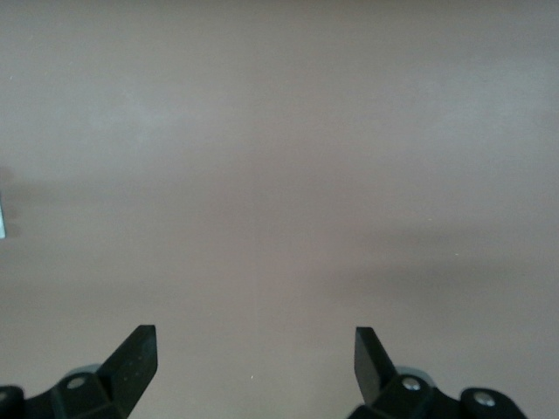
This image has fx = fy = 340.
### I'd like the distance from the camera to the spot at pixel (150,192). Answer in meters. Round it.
0.57 m

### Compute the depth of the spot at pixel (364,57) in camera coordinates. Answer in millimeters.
537 mm

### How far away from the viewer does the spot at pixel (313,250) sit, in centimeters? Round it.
58 cm

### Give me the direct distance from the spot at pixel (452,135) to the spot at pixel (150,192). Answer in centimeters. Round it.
51 cm

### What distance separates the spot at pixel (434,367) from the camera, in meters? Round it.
0.61 m

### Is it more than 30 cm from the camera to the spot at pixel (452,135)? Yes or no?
yes

